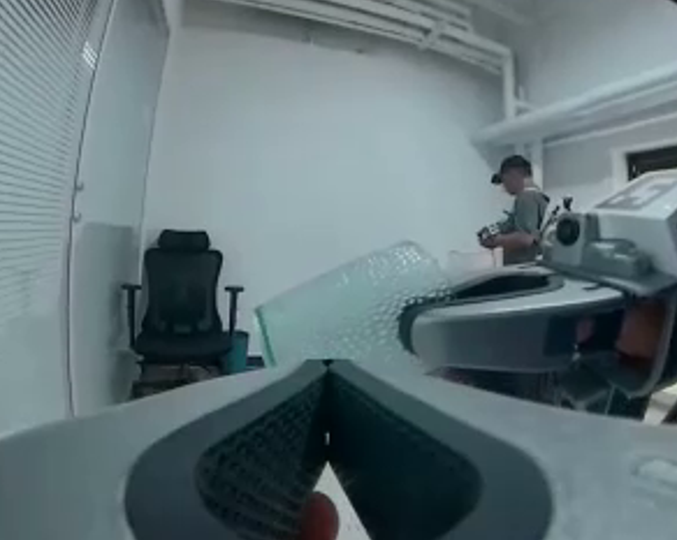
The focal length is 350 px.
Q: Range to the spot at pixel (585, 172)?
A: 2.53 metres.
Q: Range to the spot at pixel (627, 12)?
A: 1.73 metres.
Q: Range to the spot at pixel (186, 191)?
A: 2.34 metres.
